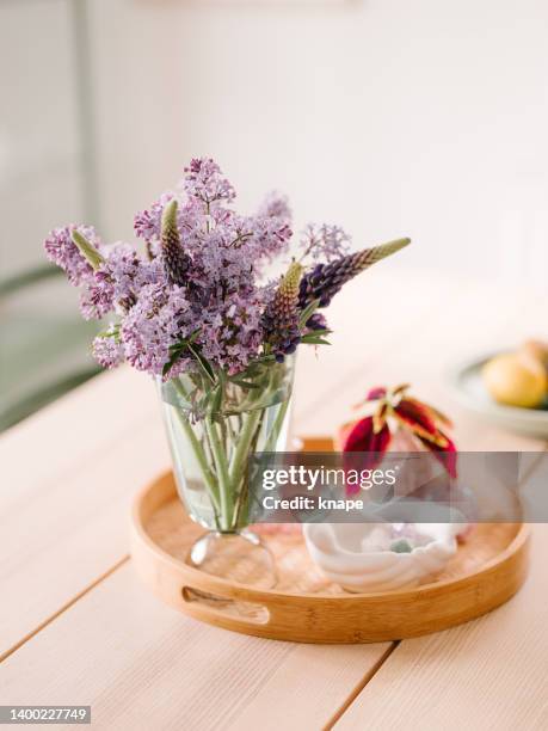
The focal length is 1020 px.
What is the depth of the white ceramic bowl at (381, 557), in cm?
107.9
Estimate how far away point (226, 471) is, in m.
1.052
